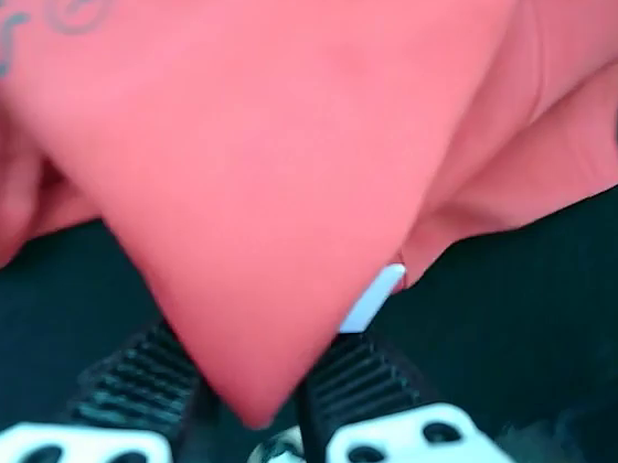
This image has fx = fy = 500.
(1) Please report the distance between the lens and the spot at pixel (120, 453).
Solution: 7.1 centimetres, roughly.
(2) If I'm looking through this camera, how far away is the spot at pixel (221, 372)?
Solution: 9.1 centimetres or so.
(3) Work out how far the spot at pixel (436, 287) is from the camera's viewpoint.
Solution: Looks like 20.0 centimetres.
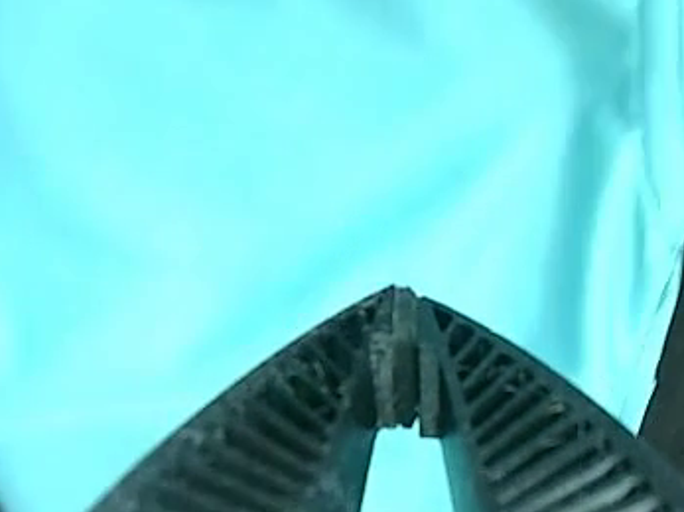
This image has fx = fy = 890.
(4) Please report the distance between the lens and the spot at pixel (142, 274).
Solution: 21.8 centimetres, roughly.
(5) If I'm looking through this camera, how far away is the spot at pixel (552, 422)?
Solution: 10.2 centimetres or so.
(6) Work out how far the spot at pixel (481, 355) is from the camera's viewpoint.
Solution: Looks like 11.8 centimetres.
